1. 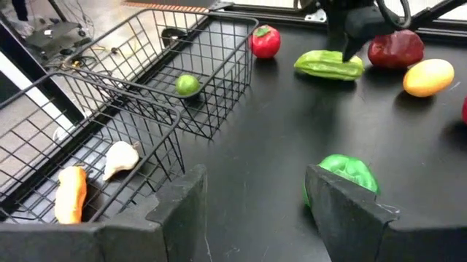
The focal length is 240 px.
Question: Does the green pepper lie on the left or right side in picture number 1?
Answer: Right.

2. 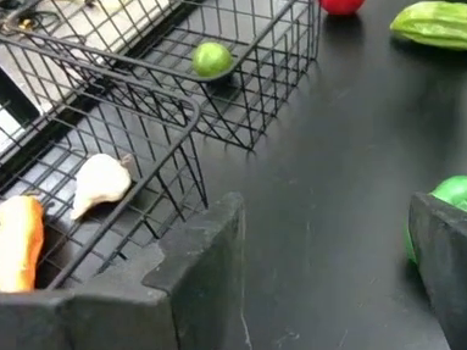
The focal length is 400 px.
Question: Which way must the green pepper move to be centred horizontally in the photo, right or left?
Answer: Left.

